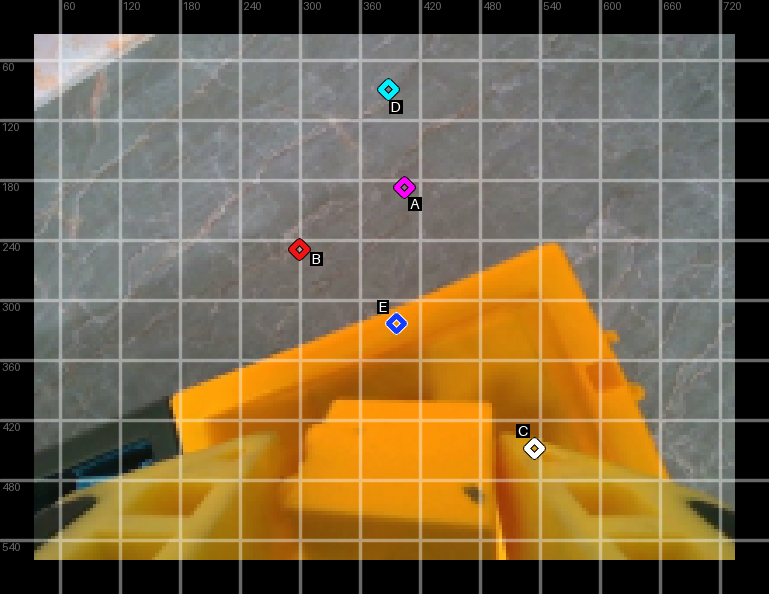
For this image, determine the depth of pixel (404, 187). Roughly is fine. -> 201 millimetres.
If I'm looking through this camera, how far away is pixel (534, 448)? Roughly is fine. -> About 81 millimetres from the camera.
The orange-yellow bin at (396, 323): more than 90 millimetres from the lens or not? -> yes
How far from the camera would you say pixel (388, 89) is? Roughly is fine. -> Around 210 millimetres.
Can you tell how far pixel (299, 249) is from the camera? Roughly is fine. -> That's 211 millimetres.
